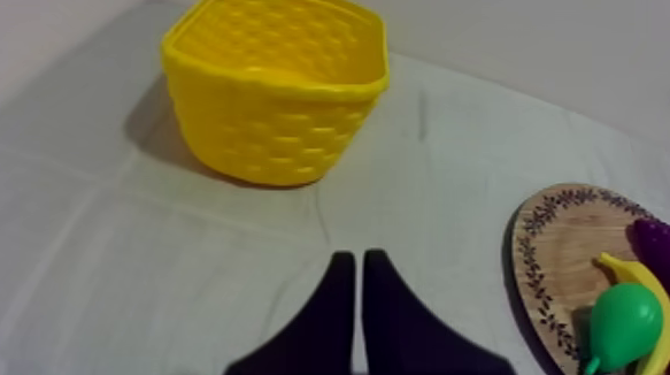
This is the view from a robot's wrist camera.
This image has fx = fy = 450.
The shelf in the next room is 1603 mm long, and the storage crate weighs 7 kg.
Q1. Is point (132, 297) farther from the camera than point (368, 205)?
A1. no

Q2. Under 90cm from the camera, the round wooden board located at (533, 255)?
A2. yes

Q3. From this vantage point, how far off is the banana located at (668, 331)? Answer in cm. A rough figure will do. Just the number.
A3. 30

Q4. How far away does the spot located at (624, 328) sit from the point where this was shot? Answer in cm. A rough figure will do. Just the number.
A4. 29

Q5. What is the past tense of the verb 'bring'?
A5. Brought

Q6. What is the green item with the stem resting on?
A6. A round wooden board

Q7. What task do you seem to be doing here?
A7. Probably moving the produce into the basket

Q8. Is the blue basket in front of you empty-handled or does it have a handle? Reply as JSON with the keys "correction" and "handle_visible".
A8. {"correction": "The basket is yellow, not blue", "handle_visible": false}

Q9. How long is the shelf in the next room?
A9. The shelf in the next room is 1603 mm long.

